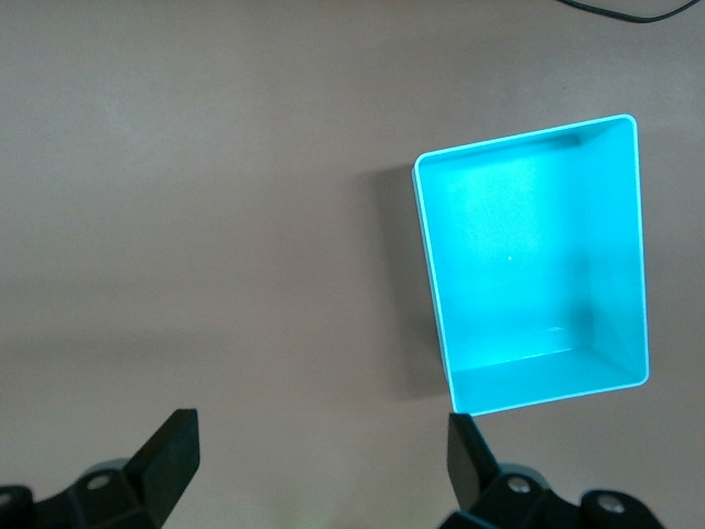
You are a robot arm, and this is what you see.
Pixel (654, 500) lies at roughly 653 mm from the camera.
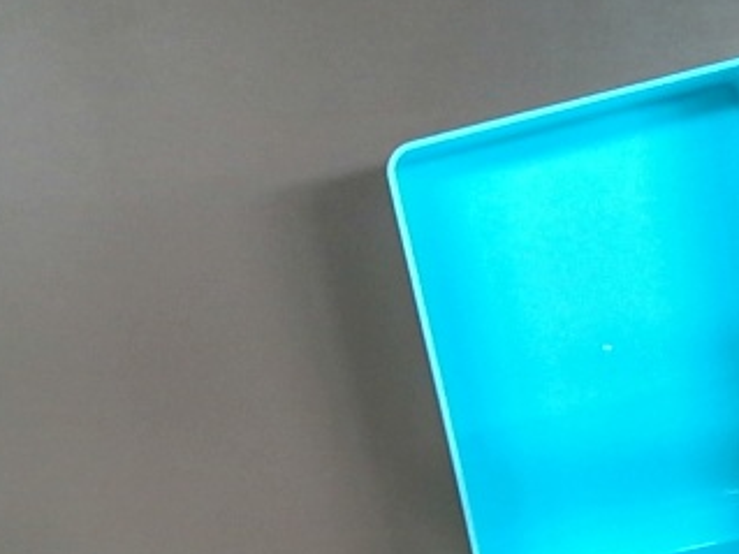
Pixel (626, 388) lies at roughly 605 mm from the camera.
